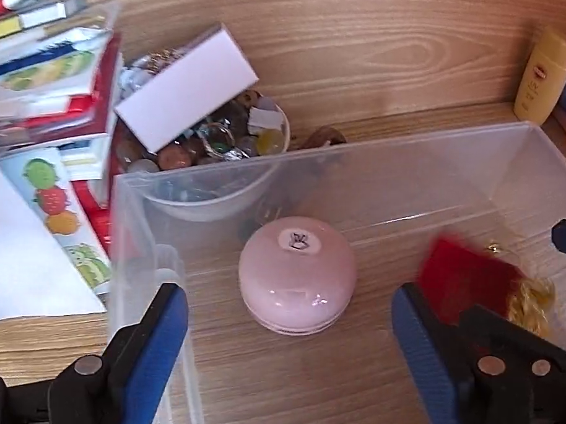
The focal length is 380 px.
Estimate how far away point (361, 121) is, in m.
0.33
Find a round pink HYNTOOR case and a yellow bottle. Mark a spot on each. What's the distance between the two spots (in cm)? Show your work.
Round pink HYNTOOR case: pixel (295, 266), depth ≈ 18.0 cm
Yellow bottle: pixel (546, 73), depth ≈ 28.3 cm
Gap in the image plane ≈ 27.7 cm
Depth gap = 28.3 - 18.0 = 10.3 cm
Distance = √(gap in the image plane² + depth gap²) = √(27.7² + 10.3²) = 29.6 cm
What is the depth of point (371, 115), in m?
0.33
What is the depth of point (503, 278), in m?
0.20
